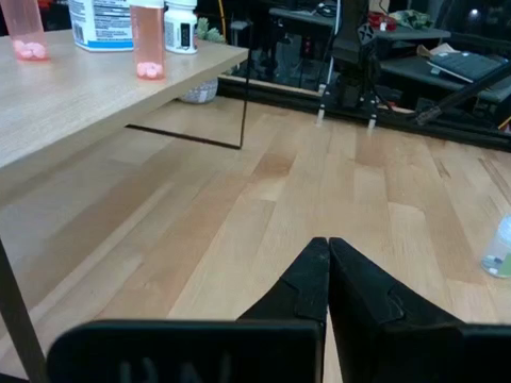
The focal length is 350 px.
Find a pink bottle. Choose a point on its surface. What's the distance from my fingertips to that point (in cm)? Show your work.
Where the fingertips would meet: at (328, 255), depth ≈ 11.0 cm
Pink bottle: at (148, 63), depth ≈ 29.4 cm
Ahead = object depth - fingertip depth = 29.4 - 11.0 = 18.4 cm
Right of the fingertips ≈ -13.8 cm
Down from the fingertips ≈ -13.2 cm
Distance = √(ahead² + right² + down²) = √(18.4² + (-13.8)² + (-13.2)²) = 26.5 cm
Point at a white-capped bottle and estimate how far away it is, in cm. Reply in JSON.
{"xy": [179, 16], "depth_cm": 38.4}
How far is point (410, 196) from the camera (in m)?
0.511
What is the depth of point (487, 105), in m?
0.834
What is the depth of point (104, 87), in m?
0.259
